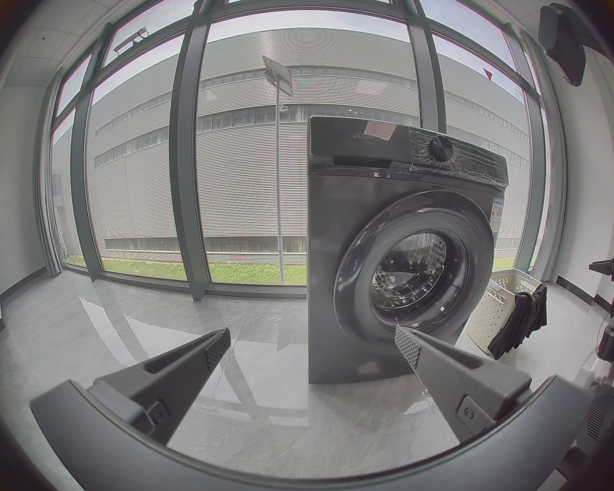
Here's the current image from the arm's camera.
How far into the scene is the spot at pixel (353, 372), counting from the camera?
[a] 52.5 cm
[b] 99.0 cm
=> a
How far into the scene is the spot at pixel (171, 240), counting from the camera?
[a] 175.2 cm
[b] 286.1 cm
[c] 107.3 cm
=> c
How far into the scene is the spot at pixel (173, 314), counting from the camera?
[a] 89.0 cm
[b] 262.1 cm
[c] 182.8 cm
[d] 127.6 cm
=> a
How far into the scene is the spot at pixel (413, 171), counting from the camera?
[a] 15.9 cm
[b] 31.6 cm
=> b
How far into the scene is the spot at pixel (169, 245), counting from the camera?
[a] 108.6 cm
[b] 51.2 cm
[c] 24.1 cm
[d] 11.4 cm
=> a
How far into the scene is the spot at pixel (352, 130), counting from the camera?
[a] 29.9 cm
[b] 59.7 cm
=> a
